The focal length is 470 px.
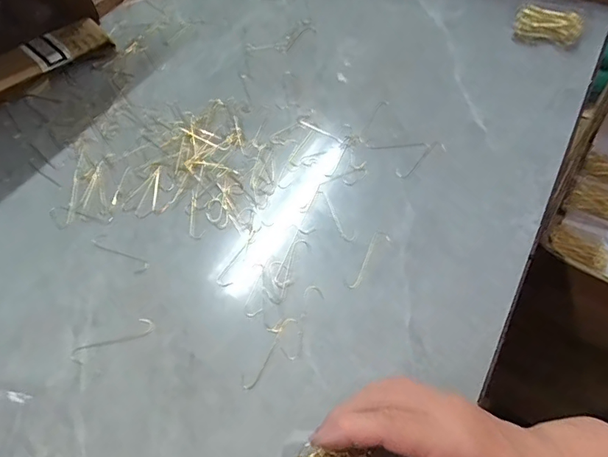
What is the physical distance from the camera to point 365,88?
0.527 m

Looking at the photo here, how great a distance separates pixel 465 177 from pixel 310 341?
0.223 meters

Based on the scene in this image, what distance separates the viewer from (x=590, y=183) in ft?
2.228

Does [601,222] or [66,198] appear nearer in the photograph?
[66,198]

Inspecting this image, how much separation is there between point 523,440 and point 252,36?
0.536 meters

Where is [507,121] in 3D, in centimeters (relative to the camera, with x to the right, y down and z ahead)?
(21.9, -11.5, 50.1)

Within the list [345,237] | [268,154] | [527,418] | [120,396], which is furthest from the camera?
[527,418]

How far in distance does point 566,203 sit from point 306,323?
48.5cm

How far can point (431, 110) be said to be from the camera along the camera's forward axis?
1.659 ft

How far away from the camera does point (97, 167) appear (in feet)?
1.567

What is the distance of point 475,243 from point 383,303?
0.100 m

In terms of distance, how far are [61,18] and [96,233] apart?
354 mm

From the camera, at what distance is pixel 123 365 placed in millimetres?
357

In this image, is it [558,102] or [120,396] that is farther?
[558,102]

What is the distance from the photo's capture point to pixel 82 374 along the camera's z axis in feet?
1.159

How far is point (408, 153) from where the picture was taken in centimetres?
47.0

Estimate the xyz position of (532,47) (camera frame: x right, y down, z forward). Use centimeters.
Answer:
(28.1, -22.2, 57.4)

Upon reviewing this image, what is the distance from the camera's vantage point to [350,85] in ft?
1.749

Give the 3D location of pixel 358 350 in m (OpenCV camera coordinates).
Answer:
(0.042, 0.093, 0.355)

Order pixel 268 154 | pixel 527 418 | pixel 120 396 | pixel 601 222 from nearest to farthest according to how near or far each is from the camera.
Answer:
pixel 120 396, pixel 268 154, pixel 601 222, pixel 527 418

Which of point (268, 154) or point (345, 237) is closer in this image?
point (345, 237)

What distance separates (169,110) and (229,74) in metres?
0.088

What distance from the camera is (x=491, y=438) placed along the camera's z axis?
0.855ft
